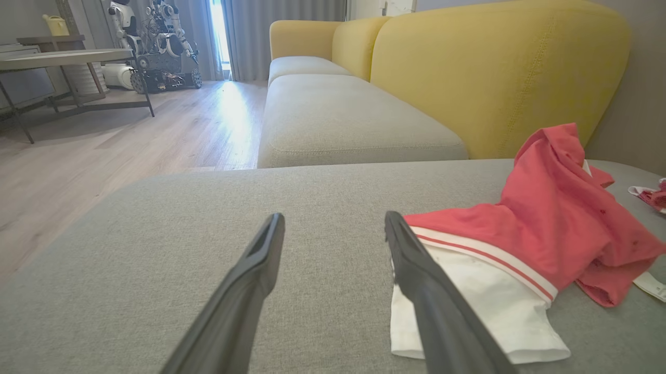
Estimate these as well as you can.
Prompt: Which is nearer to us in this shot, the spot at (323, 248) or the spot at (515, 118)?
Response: The spot at (323, 248).

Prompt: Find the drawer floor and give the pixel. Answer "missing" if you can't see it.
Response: missing

